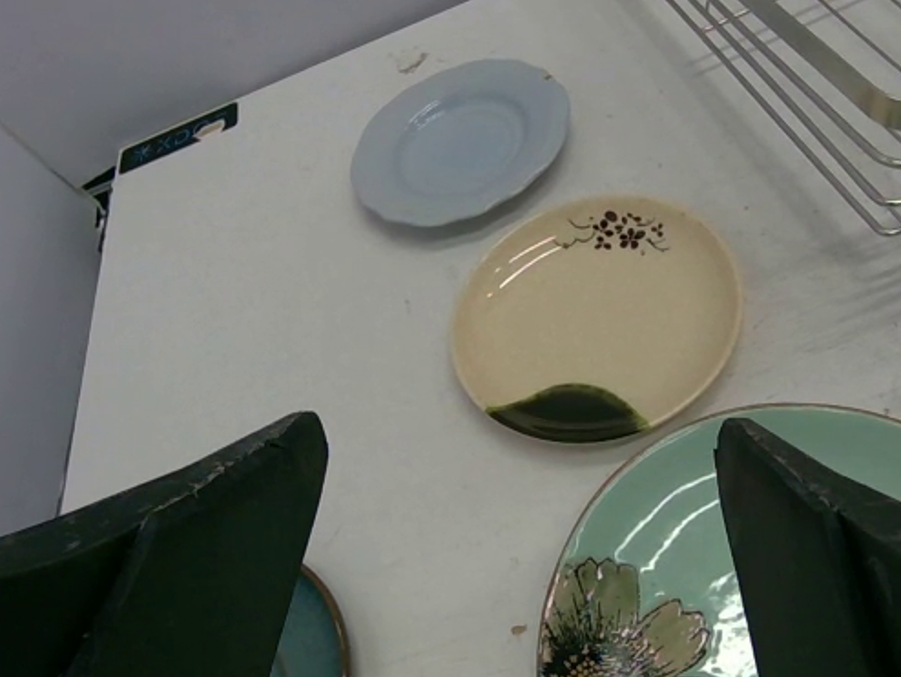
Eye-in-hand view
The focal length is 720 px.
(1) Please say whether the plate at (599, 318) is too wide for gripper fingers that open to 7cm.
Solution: yes
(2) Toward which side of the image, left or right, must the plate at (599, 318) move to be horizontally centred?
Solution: left
